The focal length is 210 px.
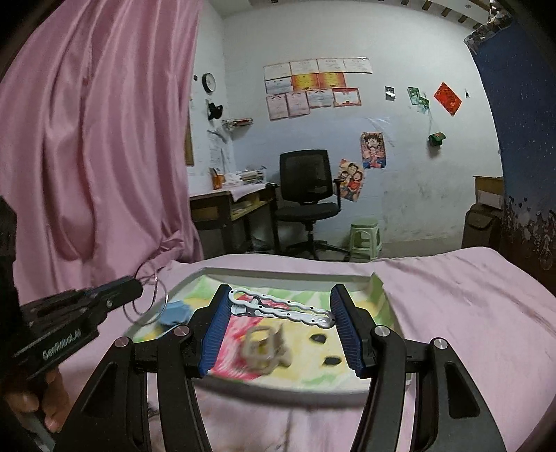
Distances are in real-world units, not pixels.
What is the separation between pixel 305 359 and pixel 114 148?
3.041 feet

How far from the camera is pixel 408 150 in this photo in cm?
173.0

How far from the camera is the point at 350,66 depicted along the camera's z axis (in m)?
1.613

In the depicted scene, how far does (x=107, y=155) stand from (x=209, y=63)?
1.604 metres

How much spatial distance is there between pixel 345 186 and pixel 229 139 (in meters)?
1.238

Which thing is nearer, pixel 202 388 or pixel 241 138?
pixel 202 388

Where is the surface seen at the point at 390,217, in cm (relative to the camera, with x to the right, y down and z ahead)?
(111.1, -16.7, 193.8)

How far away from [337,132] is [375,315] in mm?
1952

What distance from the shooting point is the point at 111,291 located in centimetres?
11.7

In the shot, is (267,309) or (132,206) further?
(132,206)

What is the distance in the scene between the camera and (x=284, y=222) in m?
2.151

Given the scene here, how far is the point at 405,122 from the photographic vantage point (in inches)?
65.41

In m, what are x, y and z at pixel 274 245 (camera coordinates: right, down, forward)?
(-0.051, 0.116, 2.166)

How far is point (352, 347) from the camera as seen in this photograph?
0.073m

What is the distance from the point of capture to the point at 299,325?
0.942 feet

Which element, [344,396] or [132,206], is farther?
[132,206]

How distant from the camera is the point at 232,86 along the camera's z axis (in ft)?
6.187

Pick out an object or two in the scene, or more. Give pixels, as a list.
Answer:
- hoops [167,298]
- silver hair clip [281,308]
